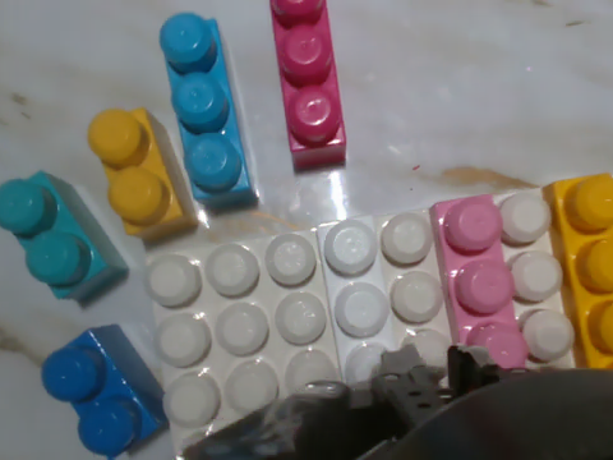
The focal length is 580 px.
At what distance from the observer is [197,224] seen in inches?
13.62

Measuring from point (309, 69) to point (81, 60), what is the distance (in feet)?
0.500

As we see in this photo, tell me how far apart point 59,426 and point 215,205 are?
15.6 centimetres

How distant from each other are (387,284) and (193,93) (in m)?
0.144

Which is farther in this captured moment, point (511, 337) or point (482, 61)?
point (482, 61)

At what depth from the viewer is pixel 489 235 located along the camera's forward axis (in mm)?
284

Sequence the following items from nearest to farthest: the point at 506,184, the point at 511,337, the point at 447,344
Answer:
1. the point at 511,337
2. the point at 447,344
3. the point at 506,184

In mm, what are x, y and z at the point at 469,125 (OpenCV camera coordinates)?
(99, -63, 347)

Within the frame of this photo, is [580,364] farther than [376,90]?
No

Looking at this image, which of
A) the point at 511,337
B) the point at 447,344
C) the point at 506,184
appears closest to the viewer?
the point at 511,337

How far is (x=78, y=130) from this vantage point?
1.166 ft

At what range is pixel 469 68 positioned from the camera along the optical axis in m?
0.350

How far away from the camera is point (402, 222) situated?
0.306 m

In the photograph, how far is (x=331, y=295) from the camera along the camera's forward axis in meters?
0.306

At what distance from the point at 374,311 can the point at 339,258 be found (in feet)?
0.104

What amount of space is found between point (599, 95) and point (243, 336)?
25.5cm

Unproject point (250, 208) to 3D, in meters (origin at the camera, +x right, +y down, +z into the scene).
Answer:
(-0.033, -0.013, 0.348)

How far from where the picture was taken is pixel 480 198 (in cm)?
28.9

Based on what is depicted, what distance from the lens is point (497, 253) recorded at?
297 millimetres

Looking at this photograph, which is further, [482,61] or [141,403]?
[482,61]

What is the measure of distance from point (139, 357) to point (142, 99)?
0.153m

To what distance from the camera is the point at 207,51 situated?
30.2 cm

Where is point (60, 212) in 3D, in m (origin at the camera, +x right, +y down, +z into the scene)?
(-0.130, -0.009, 0.314)
